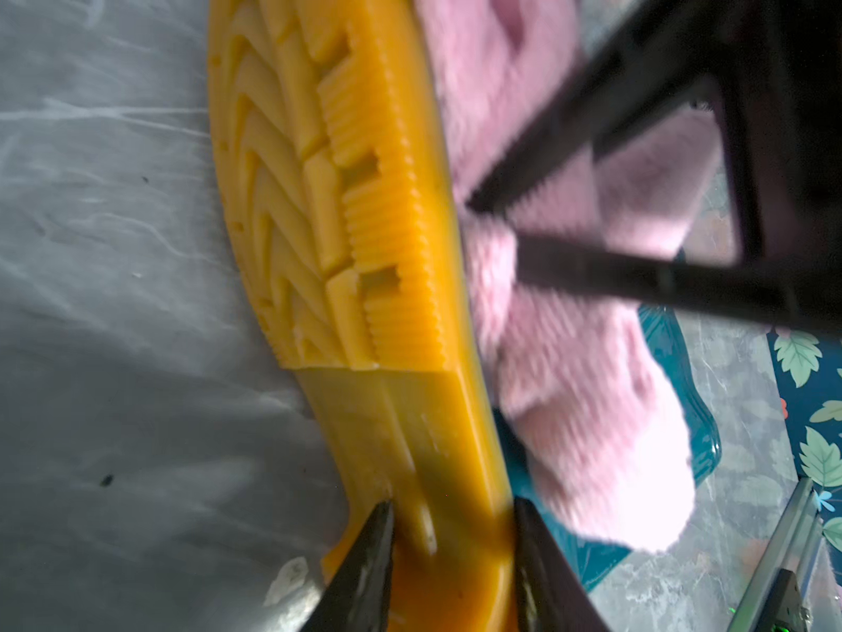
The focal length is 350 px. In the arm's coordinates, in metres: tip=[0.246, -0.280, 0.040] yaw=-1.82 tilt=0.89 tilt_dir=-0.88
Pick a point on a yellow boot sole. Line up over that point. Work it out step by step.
Yellow boot sole: at (332, 172)
Where the gripper would land: (400, 489)
Offset right in the picture: about -0.046 m
Offset up in the picture: about 0.066 m
Picture right, in the arm's axes = (cos(yaw), sin(yaw)) = (cos(-1.82), sin(-1.82)) = (-0.247, -0.969)
Picture up, in the arm's axes = (-sin(yaw), cos(yaw)) = (0.969, -0.247)
Move = offset right * picture right + offset up * picture up = -0.046 * (-0.247, -0.969) + 0.066 * (0.969, -0.247) = (0.075, 0.028) m
Goal = tip + move = (0.246, -0.280) + (0.075, 0.028) = (0.321, -0.252) m
Distance to move = sqrt(0.075^2 + 0.028^2) = 0.080 m
Lined up before moving (within 0.02 m)? 0.080 >= 0.02, so no
